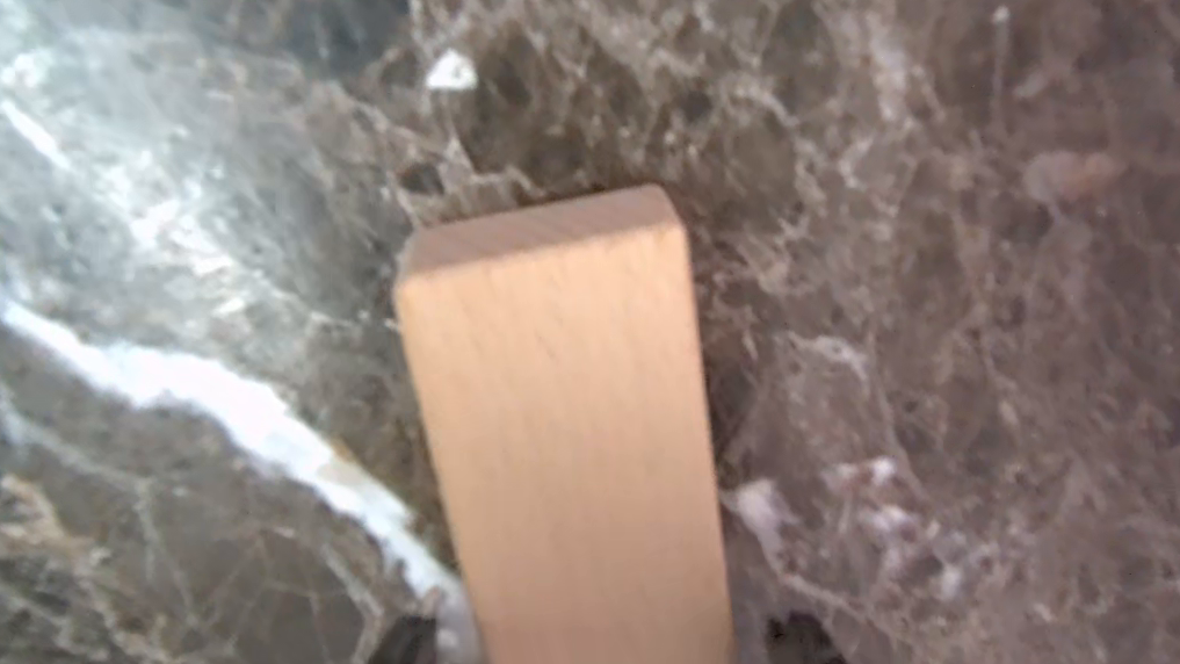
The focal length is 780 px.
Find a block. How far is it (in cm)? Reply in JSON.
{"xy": [605, 663], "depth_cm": 8.5}
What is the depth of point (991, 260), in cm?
9.8
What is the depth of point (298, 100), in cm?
8.2
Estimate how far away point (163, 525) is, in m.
0.095
